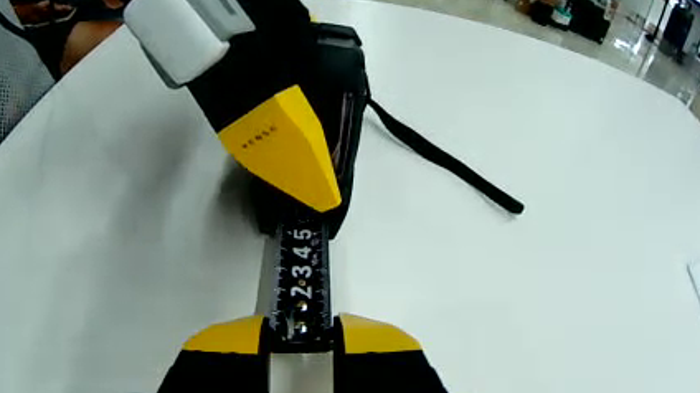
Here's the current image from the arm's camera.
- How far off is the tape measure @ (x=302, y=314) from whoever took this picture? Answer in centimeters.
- roughly 11.8cm
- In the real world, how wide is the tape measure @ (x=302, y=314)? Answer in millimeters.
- roughly 20mm
